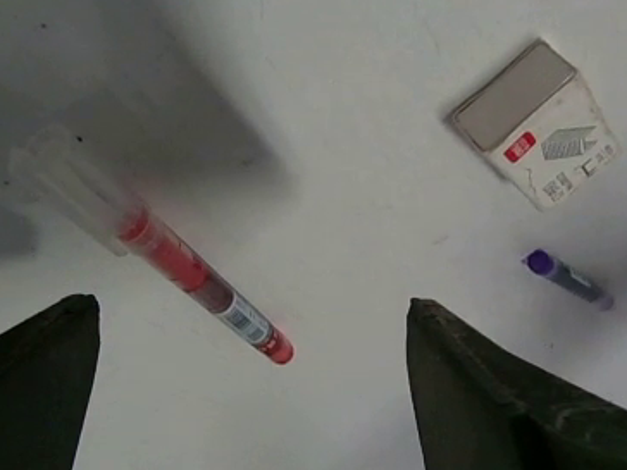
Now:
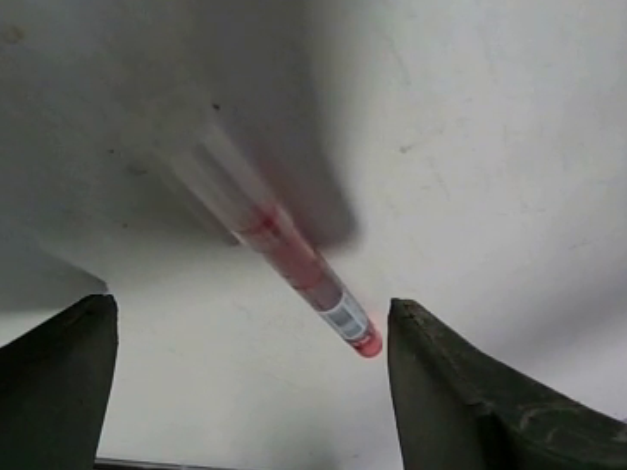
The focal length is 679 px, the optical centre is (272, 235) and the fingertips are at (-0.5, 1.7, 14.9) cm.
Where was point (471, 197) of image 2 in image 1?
[321, 201]
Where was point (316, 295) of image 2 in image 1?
[206, 296]
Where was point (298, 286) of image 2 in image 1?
[187, 289]
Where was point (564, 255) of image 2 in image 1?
[434, 251]
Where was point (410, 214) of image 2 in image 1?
[273, 221]
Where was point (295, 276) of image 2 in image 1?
[181, 279]
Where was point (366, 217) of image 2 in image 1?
[235, 228]
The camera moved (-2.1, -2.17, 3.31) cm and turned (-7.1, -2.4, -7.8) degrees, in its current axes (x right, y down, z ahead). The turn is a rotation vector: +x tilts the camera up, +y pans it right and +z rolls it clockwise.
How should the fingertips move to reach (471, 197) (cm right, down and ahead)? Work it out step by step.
Same point in image 1: (321, 201)
Lens distortion: small
Without the rotation = (321, 201) rotated by (7.1, 2.4, 7.8) degrees = (361, 125)
Shift in x = 361 - 471 = -110 px
Pixels from centre = 361 - 272 = 89 px
Depth = (focal length * move right - pixels from centre * move ahead) / shift = (679 * (-2.1) - 89 * 3.31) / (-110) = (-1425.9 - 294.59) / (-110) = -1720.49 / (-110) = 15.6 cm
Right of the camera = (x - centre x) * depth / focal length = (471 - 272) * 15.6 / 679 = 4.6 cm
Down from the camera = (y - centre y) * depth / focal length = (197 - 235) * 15.6 / 679 = -0.9 cm
Offset = (right, down, depth) - fingertips = (4.6, -0.9, 15.6) - (-0.5, 1.7, 14.9) = (5.1, -2.6, 0.7) cm
If I closed now, would that point be between the fingertips? no
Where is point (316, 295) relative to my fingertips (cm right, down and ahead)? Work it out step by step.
Same point in image 1: (206, 296)
Lens distortion: small
Without the rotation = (206, 296) rotated by (7.1, 2.4, 7.8) degrees = (233, 204)
Shift in y = 204 - 295 = -91 px
Pixels from centre = 204 - 235 = -31 px
Depth = (focal length * move down - pixels from centre * move ahead) / shift = (679 * (-2.17) - (-31) * 3.31) / (-91) = (-1473.43 - (-102.61)) / (-91) = -1370.82 / (-91) = 15.1 cm
Right of the camera = (x - centre x) * depth / focal length = (316 - 272) * 15.1 / 679 = 1.0 cm
Down from the camera = (y - centre y) * depth / focal length = (295 - 235) * 15.1 / 679 = 1.3 cm
Offset = (right, down, depth) - fingertips = (1.0, 1.3, 15.1) - (-0.5, 1.7, 14.9) = (1.5, -0.4, 0.2) cm
If I closed now, would that point be between the fingertips? yes
